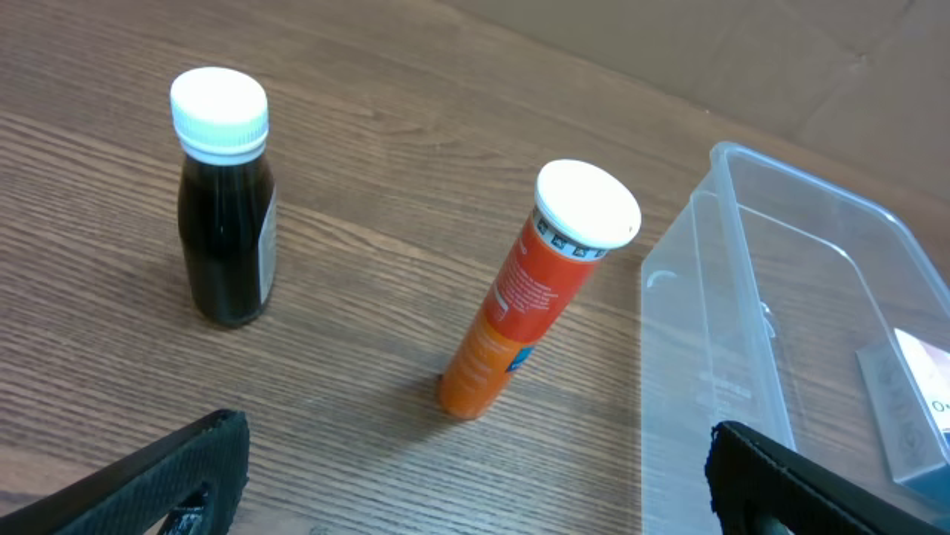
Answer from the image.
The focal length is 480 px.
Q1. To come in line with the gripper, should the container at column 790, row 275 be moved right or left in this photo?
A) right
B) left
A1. B)

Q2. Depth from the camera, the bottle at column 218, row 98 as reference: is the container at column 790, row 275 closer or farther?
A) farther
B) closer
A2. A)

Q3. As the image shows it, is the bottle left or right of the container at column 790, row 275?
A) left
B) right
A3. A)

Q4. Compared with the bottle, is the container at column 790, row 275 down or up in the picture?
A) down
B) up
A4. A)

